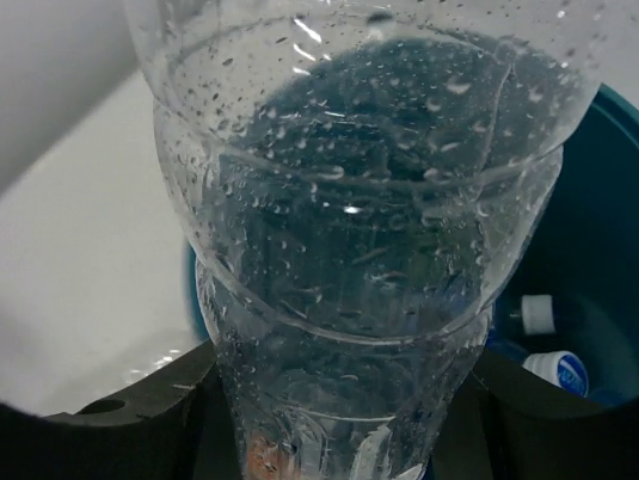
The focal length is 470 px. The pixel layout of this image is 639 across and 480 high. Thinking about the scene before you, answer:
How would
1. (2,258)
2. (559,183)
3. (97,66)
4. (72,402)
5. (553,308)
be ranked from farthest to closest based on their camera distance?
1. (97,66)
2. (2,258)
3. (72,402)
4. (553,308)
5. (559,183)

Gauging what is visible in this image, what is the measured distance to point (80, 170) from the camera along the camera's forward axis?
63.8 cm

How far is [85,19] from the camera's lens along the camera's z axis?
0.69m

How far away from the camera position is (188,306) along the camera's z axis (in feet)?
1.74

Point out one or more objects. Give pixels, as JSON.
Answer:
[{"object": "droplet-covered clear bottle", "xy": [351, 192]}]

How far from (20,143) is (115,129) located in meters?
0.16

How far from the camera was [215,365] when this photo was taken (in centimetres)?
9.8

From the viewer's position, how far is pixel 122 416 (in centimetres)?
6.9

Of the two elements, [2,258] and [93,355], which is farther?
[2,258]

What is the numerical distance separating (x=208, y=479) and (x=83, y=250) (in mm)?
572

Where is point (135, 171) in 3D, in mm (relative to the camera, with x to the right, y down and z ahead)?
(-239, -89, 623)

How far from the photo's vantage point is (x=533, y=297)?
0.36 m

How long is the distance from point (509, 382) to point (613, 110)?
23.2 cm

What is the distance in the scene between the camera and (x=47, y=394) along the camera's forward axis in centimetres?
51.3

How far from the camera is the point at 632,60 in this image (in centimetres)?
45.9

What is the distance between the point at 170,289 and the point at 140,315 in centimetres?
4.3

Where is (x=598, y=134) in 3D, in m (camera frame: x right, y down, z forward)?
(0.162, -0.061, 0.262)

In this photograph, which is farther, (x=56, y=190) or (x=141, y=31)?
(x=141, y=31)
